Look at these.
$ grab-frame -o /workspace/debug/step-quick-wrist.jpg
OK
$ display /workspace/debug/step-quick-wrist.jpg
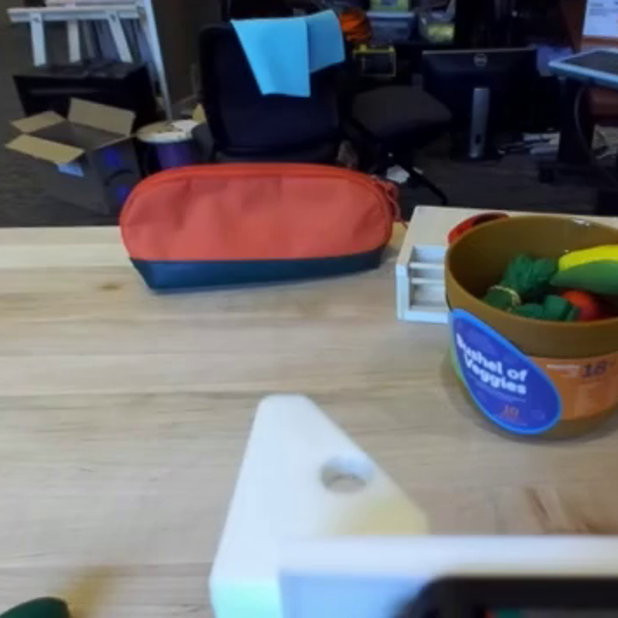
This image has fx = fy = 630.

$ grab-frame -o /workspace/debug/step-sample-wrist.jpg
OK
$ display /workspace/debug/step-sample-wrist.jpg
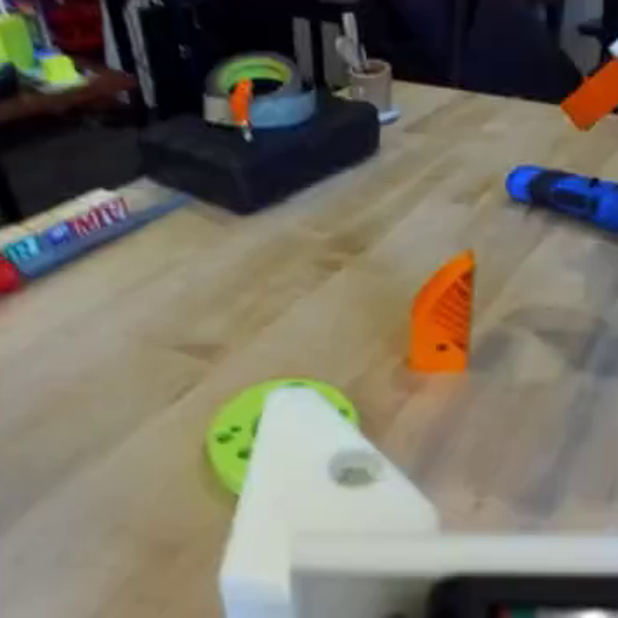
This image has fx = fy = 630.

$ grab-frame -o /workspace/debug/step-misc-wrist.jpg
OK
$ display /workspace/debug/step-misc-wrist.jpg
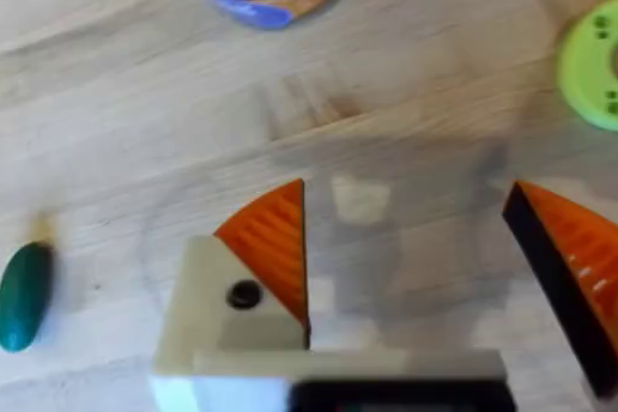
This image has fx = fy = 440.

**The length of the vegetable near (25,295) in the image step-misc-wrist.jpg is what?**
Approximately 113 mm

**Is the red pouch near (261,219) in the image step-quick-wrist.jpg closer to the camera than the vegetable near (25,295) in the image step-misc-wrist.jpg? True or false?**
False

